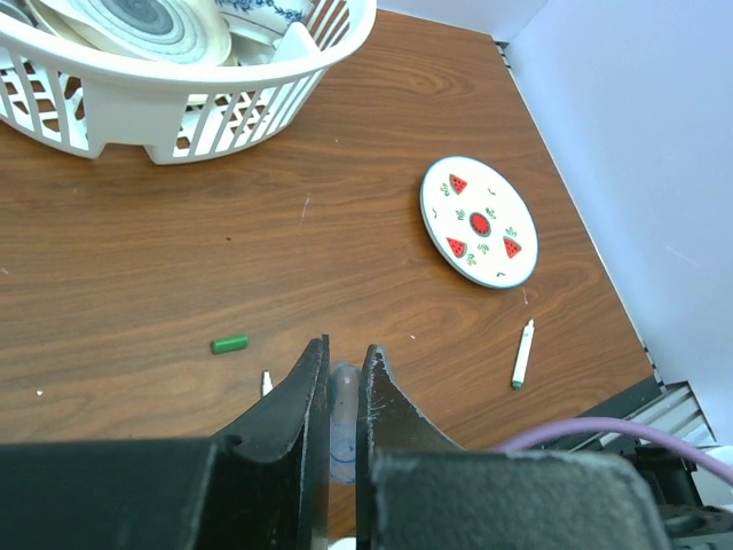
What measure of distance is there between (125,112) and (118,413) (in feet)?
0.791

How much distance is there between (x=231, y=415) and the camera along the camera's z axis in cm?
39.4

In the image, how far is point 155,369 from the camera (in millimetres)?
379

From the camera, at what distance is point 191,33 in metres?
0.488

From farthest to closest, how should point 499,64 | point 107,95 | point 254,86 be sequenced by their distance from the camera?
point 499,64, point 254,86, point 107,95

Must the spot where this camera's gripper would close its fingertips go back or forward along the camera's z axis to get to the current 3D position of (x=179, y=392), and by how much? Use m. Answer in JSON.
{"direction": "forward", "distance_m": 0.233}

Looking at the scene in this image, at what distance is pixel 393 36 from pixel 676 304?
64.6 cm

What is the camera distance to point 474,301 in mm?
587

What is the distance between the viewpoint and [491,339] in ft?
1.892

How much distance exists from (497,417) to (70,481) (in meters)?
0.551

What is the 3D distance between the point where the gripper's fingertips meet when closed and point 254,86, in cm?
30.0

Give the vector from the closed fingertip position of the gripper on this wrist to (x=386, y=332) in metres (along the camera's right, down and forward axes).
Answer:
(0.022, 0.036, 0.356)

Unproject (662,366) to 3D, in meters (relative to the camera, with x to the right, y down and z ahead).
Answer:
(0.500, 0.151, 0.765)

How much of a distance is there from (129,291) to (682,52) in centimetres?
83.8

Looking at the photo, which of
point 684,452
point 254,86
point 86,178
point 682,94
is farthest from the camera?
point 682,94

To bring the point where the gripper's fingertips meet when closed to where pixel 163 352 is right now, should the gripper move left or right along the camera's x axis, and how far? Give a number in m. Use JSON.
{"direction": "left", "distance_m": 0.176}

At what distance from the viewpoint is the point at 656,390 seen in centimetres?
71.3

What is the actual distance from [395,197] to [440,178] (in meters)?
0.085

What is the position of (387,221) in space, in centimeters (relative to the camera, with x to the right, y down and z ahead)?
(1.8, -7.2, 56.9)

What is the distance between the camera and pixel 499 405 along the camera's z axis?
0.543 metres

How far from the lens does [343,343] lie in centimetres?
47.3

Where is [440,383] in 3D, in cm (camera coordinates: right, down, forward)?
(7.6, 12.0, 51.3)

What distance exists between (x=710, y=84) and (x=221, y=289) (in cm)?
75.2

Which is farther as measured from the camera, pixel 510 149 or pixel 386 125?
pixel 510 149

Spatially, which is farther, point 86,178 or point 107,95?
point 86,178

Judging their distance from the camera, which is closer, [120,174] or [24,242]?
[24,242]

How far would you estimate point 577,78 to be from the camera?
2.730 ft
